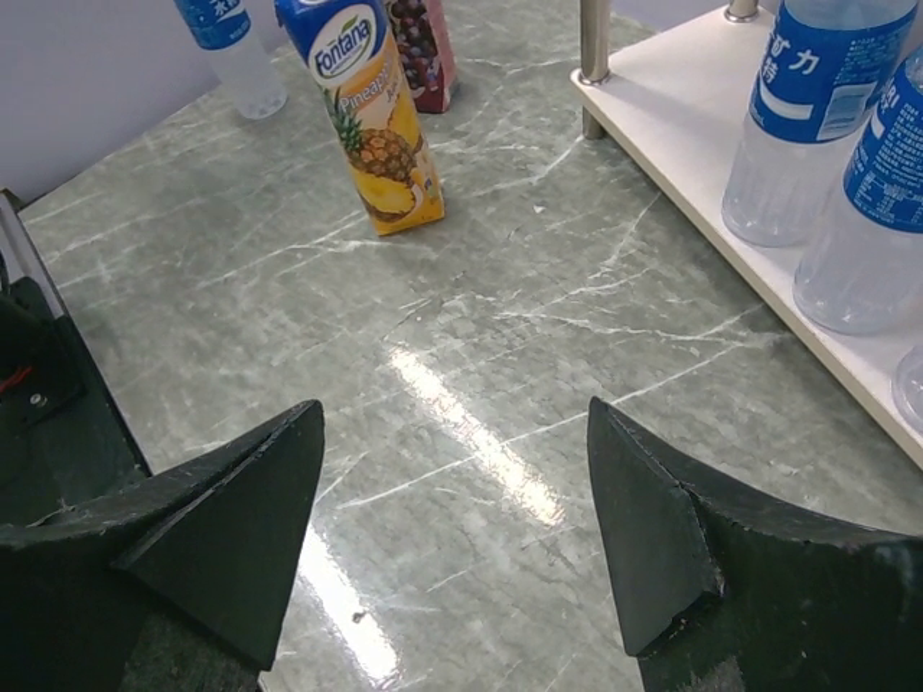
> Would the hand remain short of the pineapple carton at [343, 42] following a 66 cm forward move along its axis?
no
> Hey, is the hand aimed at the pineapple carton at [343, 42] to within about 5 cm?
no
